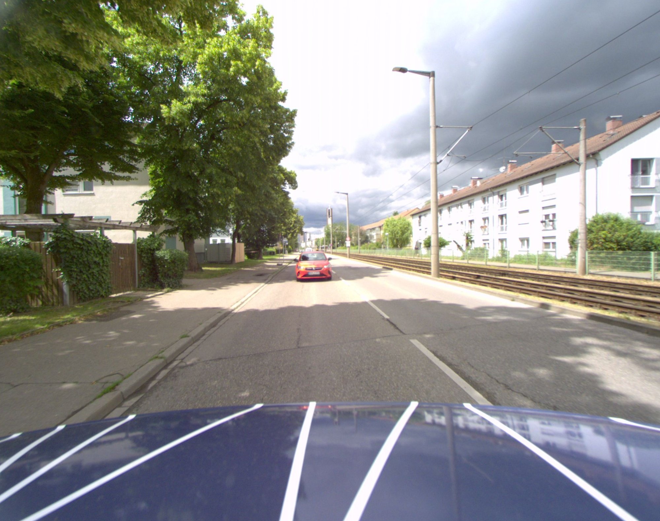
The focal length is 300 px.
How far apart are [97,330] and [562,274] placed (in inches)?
774

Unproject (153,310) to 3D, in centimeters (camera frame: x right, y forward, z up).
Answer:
(-478, 789, -134)

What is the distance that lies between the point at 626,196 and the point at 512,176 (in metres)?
13.5

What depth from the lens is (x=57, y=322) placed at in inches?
249

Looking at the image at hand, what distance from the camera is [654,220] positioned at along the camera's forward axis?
2358 centimetres

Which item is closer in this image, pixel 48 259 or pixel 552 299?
pixel 48 259

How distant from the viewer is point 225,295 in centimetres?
1084

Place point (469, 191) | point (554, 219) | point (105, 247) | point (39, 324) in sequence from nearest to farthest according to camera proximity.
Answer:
point (39, 324), point (105, 247), point (554, 219), point (469, 191)

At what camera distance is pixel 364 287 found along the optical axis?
1311cm

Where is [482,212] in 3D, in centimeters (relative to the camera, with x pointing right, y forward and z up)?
(1932, 3944, 622)

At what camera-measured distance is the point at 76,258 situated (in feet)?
23.9

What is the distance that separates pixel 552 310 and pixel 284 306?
6.93 m

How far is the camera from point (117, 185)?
65.2 ft

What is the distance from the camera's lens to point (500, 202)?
3595cm

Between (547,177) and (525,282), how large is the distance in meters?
20.3

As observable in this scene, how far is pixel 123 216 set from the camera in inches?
792

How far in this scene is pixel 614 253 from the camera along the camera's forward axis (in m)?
17.9

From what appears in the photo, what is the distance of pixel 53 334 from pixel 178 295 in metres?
4.86

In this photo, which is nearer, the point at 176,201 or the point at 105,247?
the point at 105,247

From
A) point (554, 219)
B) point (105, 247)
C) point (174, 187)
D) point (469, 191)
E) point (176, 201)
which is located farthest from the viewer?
point (469, 191)

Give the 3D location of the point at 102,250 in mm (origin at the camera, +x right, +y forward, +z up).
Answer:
(-6473, 8156, 275)

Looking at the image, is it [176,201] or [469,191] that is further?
[469,191]

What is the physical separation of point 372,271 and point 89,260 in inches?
625
